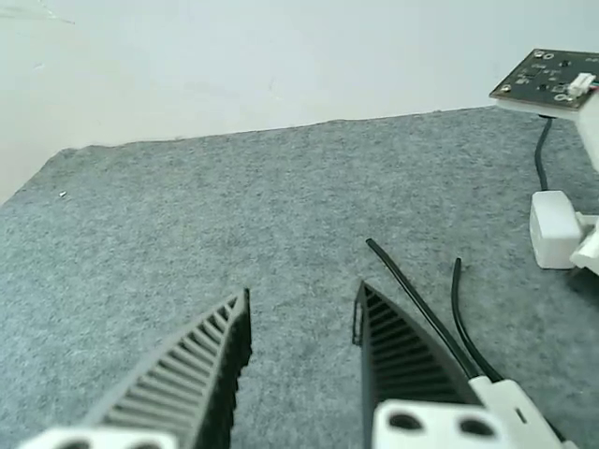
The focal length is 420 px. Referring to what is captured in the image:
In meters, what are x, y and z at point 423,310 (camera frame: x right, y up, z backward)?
(0.076, -0.051, -0.254)

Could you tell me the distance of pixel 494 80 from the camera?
0.410 metres

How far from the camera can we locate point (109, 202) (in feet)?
1.405

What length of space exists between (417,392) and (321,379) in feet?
0.530

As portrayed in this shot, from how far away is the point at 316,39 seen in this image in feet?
1.354

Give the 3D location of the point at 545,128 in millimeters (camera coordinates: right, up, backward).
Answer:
(222, 86, -379)

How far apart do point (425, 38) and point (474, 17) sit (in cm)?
4.4

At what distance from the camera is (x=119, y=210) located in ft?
1.361

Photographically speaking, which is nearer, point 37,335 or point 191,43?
point 37,335

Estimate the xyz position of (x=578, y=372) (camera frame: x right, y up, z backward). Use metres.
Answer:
(0.143, -0.075, -0.214)

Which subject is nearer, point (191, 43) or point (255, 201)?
point (255, 201)

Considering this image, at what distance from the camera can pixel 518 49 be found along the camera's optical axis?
389mm

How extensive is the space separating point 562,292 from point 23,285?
15.78 inches

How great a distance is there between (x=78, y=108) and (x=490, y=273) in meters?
0.487

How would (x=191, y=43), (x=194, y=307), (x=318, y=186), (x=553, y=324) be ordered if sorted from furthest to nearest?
(x=191, y=43) → (x=318, y=186) → (x=194, y=307) → (x=553, y=324)

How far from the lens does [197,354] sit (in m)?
0.095

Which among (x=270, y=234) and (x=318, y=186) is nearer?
(x=270, y=234)

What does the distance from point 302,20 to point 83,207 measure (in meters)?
0.286

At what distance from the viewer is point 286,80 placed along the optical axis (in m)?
0.445

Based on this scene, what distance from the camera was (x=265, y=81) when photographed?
0.450m

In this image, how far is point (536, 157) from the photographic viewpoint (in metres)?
0.349

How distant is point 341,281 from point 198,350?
0.656 ft

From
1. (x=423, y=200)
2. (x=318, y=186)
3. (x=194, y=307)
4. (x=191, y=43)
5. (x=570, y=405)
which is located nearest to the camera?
(x=570, y=405)
